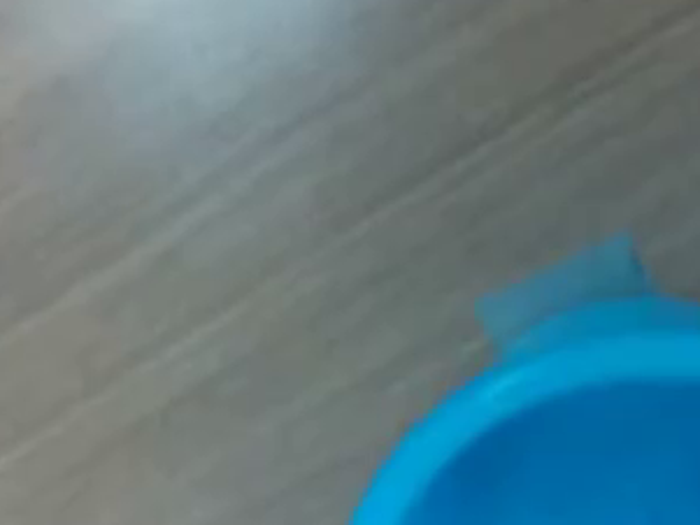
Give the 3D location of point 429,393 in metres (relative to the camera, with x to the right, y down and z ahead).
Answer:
(0.016, 0.027, 0.285)

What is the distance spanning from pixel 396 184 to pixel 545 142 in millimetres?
30

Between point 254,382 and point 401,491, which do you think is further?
point 254,382

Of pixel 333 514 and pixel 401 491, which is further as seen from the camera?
pixel 333 514

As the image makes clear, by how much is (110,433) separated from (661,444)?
113 millimetres

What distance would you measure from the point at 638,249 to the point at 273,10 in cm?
8.4

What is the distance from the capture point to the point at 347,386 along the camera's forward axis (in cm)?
28.7

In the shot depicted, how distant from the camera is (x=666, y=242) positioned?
272mm

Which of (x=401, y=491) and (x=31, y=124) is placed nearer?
(x=401, y=491)

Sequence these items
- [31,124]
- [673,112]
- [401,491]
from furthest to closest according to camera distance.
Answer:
[31,124]
[673,112]
[401,491]

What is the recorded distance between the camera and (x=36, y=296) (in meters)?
0.295

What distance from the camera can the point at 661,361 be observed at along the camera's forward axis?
0.203 m

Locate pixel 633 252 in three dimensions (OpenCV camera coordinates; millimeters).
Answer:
(55, -2, 273)

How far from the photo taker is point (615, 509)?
277 mm

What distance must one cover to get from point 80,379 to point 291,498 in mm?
51

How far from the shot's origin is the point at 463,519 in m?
0.268

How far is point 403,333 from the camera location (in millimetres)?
284

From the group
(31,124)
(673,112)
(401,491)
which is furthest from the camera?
(31,124)

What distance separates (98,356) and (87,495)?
1.21 inches

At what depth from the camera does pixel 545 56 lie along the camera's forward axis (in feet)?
0.886

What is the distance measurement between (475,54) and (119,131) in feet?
0.238

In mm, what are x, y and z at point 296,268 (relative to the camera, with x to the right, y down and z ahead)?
(-11, 1, 285)

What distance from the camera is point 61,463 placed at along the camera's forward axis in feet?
0.987
